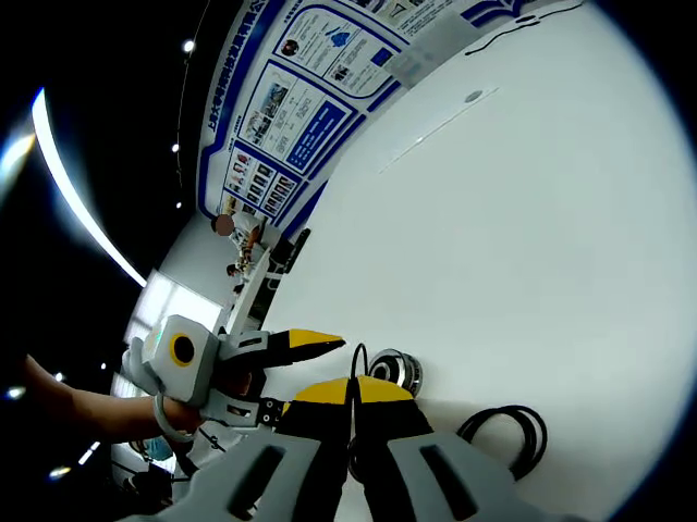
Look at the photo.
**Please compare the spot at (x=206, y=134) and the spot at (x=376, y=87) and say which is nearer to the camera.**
The spot at (x=376, y=87), by the look of it.

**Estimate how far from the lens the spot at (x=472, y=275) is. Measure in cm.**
14.9 cm, roughly.

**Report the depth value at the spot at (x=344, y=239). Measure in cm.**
About 40.9 cm from the camera.

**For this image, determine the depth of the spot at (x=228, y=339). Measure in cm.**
Estimated at 19.6 cm.

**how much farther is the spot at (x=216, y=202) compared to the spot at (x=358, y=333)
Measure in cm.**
318.5 cm farther.

